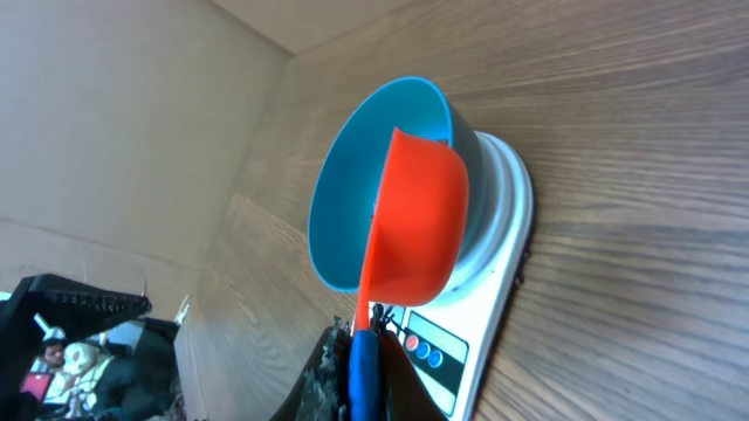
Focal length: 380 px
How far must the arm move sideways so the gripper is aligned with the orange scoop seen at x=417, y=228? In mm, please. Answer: right 13 mm
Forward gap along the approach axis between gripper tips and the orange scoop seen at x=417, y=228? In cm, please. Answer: 2.7 cm
